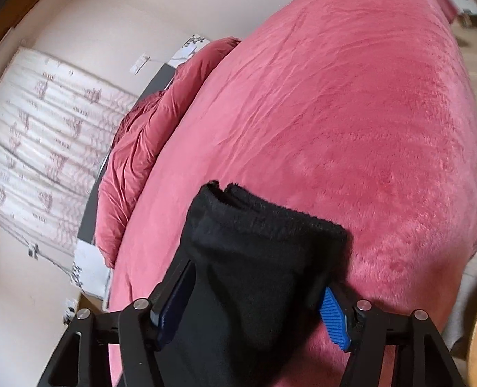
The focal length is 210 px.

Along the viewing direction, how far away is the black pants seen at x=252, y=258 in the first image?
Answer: 11.7 cm
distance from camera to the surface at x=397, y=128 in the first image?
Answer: 9.8 cm
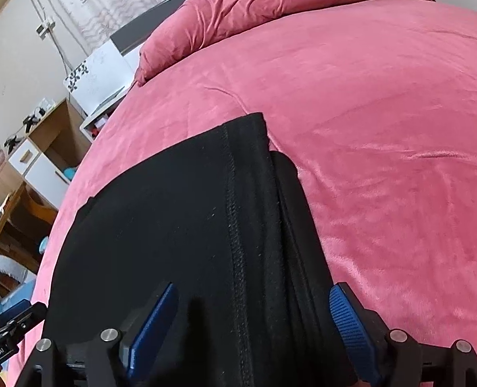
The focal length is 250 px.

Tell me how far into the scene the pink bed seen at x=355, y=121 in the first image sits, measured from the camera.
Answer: 12.7 cm
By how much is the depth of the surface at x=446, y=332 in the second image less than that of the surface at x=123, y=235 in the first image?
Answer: 100.9 cm
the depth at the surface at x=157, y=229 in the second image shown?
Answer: 17.5 cm
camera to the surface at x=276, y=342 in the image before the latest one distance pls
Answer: 9.3 cm
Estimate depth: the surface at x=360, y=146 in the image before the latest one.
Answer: 11.7 cm
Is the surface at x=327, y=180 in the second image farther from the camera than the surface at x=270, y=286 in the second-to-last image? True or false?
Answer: true
